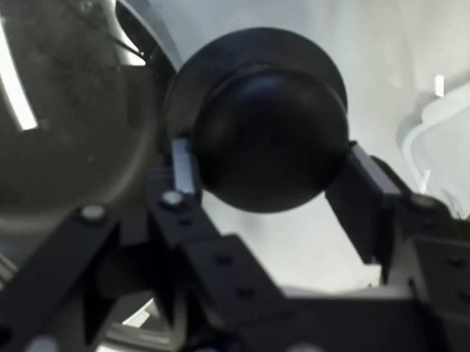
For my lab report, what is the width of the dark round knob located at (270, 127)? Approx. 1.7 in.
